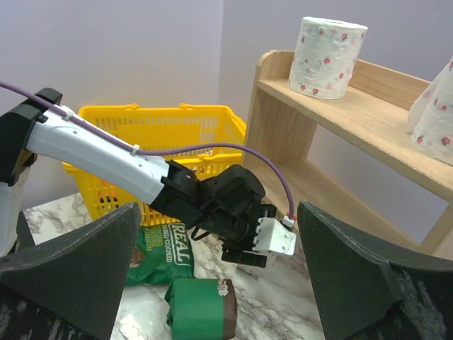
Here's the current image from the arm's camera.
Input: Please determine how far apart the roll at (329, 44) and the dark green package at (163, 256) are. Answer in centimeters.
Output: 53.9 cm.
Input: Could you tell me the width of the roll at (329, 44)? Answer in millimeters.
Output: 100 mm.
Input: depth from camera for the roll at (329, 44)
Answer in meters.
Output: 0.431 m.
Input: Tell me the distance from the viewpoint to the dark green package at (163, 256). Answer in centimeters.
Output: 63.4 cm.
